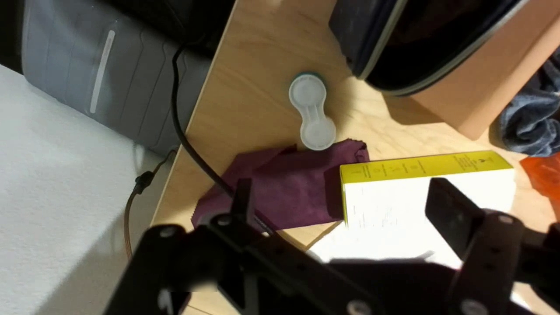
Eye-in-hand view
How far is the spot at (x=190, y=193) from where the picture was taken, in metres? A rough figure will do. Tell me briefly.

Measured from the camera, the spot at (x=190, y=193) is 0.33 m away.

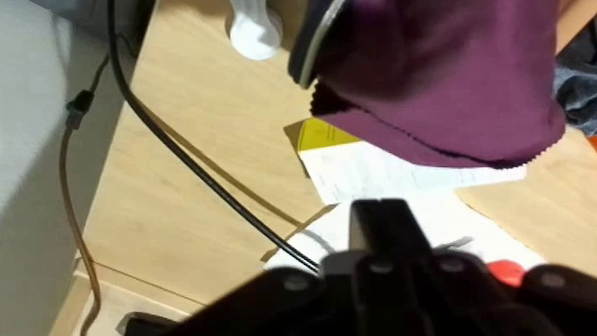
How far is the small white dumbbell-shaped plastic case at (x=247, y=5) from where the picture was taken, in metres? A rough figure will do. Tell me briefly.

Measured from the camera, the small white dumbbell-shaped plastic case at (x=247, y=5) is 0.34 m away.

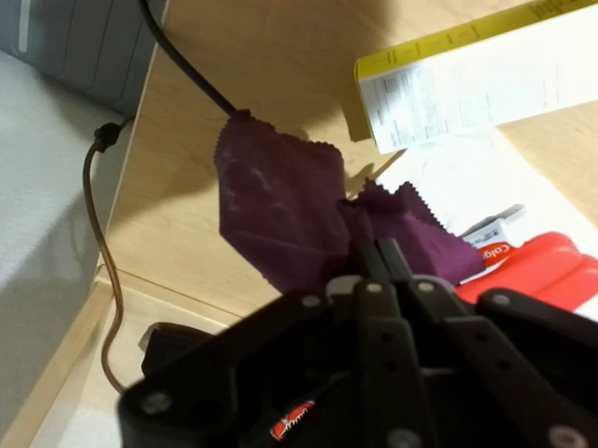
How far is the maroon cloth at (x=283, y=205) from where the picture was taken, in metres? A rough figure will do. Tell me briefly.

Measured from the camera, the maroon cloth at (x=283, y=205) is 0.17 m away.

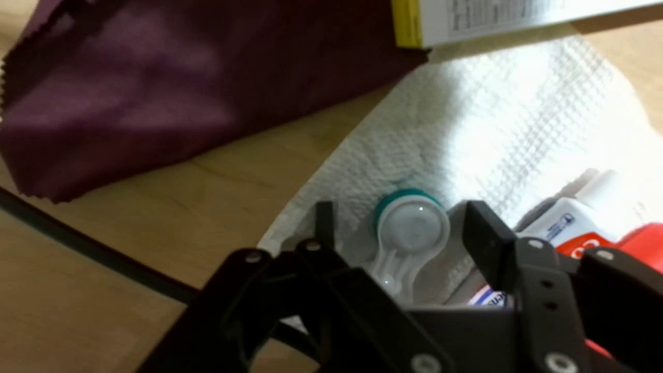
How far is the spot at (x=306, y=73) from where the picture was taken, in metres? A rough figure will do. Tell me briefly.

Measured from the camera, the spot at (x=306, y=73) is 0.14 m away.

